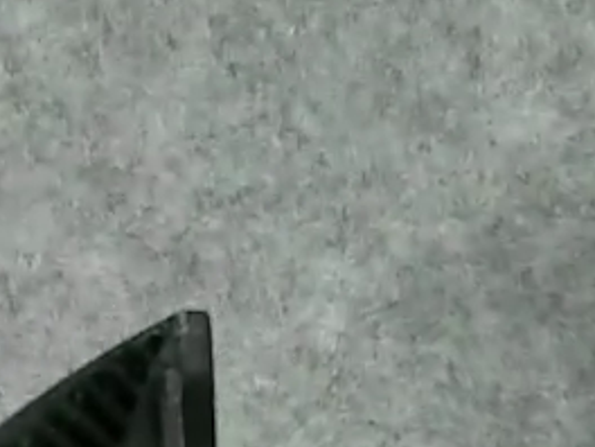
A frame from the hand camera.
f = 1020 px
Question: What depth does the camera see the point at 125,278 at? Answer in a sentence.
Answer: The depth of the point at 125,278 is 0.229m.

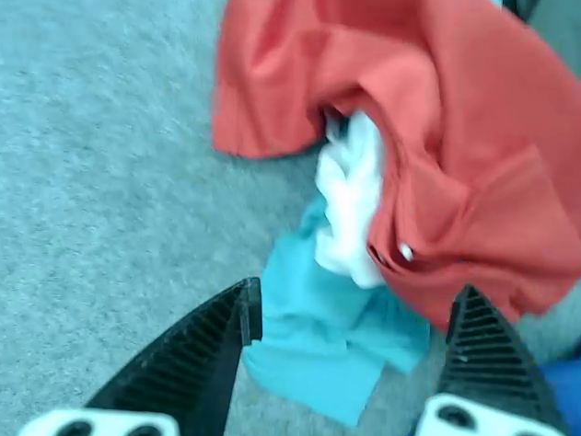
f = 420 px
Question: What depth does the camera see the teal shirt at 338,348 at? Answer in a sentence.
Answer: The depth of the teal shirt at 338,348 is 0.267m.

